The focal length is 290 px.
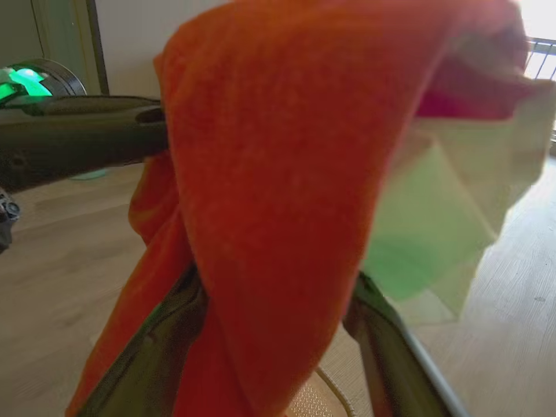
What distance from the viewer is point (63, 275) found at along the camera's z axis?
27.61 inches

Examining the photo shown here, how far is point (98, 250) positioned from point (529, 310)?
1294 millimetres

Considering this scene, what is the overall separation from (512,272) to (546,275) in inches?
5.69

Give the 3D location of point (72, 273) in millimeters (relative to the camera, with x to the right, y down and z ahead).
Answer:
(-530, 169, 719)

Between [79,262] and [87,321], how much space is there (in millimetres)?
219

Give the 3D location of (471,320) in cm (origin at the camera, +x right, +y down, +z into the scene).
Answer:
(53.9, 31.2, 79.7)

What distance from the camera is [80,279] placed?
71.3 centimetres

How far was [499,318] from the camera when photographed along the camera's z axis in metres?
0.817

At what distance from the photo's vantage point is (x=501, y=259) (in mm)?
1063

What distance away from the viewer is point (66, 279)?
2.278 feet

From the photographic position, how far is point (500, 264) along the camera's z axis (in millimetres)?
1037

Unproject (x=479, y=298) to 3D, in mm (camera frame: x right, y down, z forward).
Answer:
(613, 275, 874)

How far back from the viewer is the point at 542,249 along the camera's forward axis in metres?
1.171

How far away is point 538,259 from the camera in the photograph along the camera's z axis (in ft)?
3.611

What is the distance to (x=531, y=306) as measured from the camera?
2.881ft
